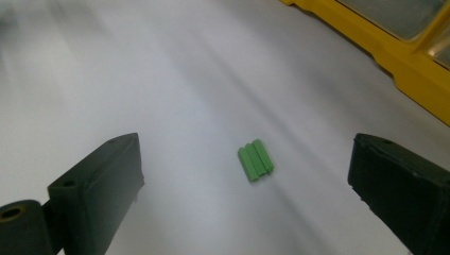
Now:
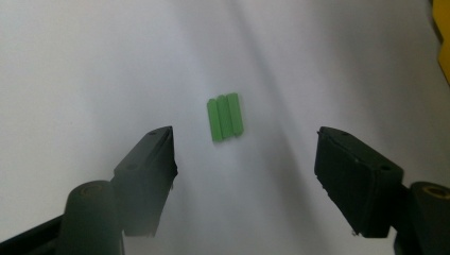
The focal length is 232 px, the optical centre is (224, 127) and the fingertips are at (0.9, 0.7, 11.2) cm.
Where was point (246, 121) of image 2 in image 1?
[273, 160]
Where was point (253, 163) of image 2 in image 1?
[290, 195]
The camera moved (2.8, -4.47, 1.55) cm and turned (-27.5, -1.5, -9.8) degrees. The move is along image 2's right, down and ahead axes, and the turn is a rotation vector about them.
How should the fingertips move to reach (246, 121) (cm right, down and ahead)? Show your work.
Match in image 1: (273, 160)
Lens distortion: small
Corrected for the turn = (273, 160) rotated by (27.5, 1.5, 9.8) degrees = (285, 55)
Disparity in y = 55 - 121 = -66 px
Pixels from centre = 55 - 127 = -72 px
Depth = (focal length * move down - pixels from centre * move ahead) / disparity = (232 * (-4.47) - (-72) * 1.55) / (-66) = (-1037.04 - (-111.6)) / (-66) = -925.44 / (-66) = 14.0 cm
Right of the camera = (x - centre x) * depth / focal length = (246 - 224) * 14.0 / 232 = 1.3 cm
Down from the camera = (y - centre y) * depth / focal length = (121 - 127) * 14.0 / 232 = -0.4 cm
From the fingertips = (right, down, depth) - fingertips = (1.3, -0.4, 14.0) - (0.9, 0.7, 11.2) = (0.4, -1.1, 2.8) cm
Between the fingers? no
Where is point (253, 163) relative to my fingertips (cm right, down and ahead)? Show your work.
Match in image 1: (290, 195)
Lens distortion: small
Corrected for the turn = (290, 195) rotated by (27.5, 1.5, 9.8) degrees = (292, 92)
Disparity in y = 92 - 163 = -71 px
Pixels from centre = 92 - 127 = -35 px
Depth = (focal length * move down - pixels from centre * move ahead) / disparity = (232 * (-4.47) - (-35) * 1.55) / (-71) = (-1037.04 - (-54.25)) / (-71) = -982.79 / (-71) = 13.8 cm
Right of the camera = (x - centre x) * depth / focal length = (253 - 224) * 13.8 / 232 = 1.7 cm
Down from the camera = (y - centre y) * depth / focal length = (163 - 127) * 13.8 / 232 = 2.1 cm
From the fingertips = (right, down, depth) - fingertips = (1.7, 2.1, 13.8) - (0.9, 0.7, 11.2) = (0.8, 1.4, 2.6) cm
Between the fingers? no
